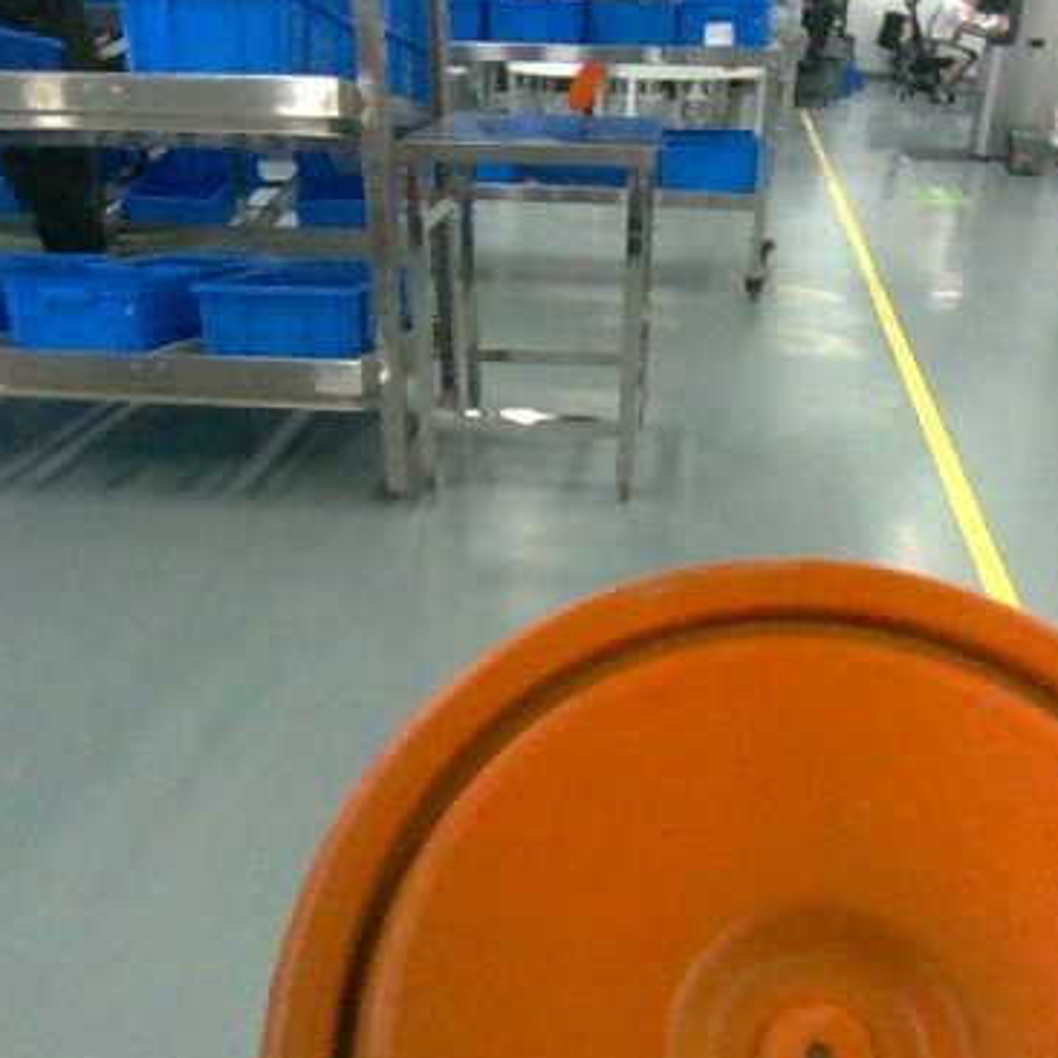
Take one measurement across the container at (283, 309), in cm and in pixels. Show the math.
Real size ≈ 34.8 cm
Opposite edges: (203, 309), (368, 309)
Size in the image = 368 - 203 = 165 px
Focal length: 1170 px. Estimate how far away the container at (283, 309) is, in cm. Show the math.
Distance = focal length · real size / size in the image = 1170 · 34.8 / 165 = 246.8 cm
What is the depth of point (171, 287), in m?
2.611
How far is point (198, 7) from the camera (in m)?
2.119
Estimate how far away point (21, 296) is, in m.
2.484
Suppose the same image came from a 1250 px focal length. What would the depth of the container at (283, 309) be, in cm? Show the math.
Distance = focal length · real size / size in the image = 1250 · 34.8 / 165 = 263.6 cm
